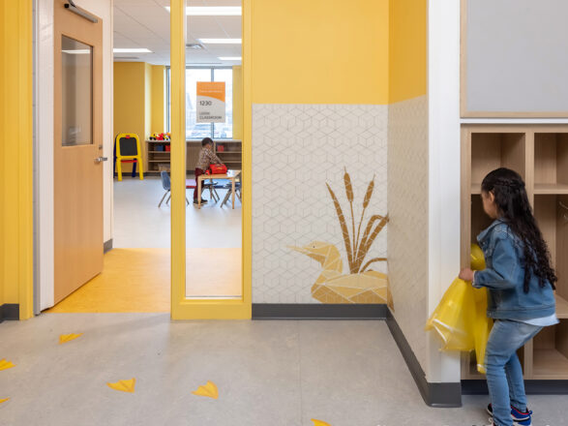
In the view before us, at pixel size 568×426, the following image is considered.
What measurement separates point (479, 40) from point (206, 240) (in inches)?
178

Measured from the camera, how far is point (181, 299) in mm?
4256

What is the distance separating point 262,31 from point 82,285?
8.18 feet

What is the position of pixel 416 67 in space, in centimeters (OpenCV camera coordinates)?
(65, -72, 323)

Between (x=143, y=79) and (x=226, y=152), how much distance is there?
4.23 m

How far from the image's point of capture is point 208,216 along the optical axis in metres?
8.31

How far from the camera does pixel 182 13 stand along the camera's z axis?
163 inches

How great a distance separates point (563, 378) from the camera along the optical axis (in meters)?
3.04

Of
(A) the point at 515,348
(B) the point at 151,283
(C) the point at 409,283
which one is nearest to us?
(A) the point at 515,348

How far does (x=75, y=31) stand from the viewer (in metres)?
4.88

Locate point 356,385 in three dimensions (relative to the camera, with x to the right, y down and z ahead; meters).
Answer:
(0.35, 0.84, 3.20)

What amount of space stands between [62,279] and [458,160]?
3023mm

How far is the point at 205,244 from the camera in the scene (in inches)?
266

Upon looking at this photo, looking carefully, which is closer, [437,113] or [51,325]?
[437,113]

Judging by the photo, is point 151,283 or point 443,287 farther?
point 151,283

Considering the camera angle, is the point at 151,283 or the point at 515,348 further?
the point at 151,283

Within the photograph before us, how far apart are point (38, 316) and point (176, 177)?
1315 millimetres

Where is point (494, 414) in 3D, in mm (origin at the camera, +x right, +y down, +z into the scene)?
(846, 811, 2650)

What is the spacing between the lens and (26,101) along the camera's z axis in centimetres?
407

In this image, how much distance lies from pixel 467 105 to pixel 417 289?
3.09 ft

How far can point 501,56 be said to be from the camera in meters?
2.91

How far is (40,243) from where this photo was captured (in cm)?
423

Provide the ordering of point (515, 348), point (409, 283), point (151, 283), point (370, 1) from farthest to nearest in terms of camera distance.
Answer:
point (151, 283), point (370, 1), point (409, 283), point (515, 348)
